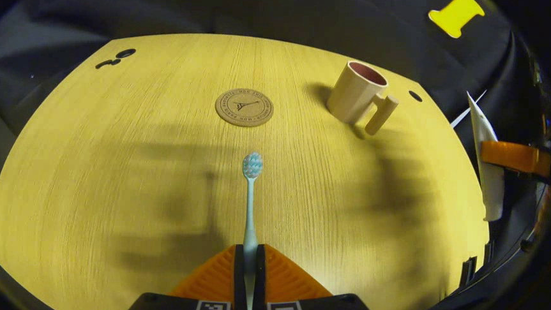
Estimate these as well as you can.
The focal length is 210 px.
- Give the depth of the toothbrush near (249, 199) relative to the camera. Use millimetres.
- Its depth is about 149 millimetres.
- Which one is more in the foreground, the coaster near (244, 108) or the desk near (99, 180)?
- Looks like the desk.
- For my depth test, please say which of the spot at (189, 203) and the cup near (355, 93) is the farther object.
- The cup near (355, 93) sits farther back.
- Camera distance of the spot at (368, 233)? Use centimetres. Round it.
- The camera is 22 centimetres from the spot at (368, 233).
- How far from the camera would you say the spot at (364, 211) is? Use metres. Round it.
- Approximately 0.24 metres.
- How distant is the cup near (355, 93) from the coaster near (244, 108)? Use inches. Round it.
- They're about 7 inches apart.
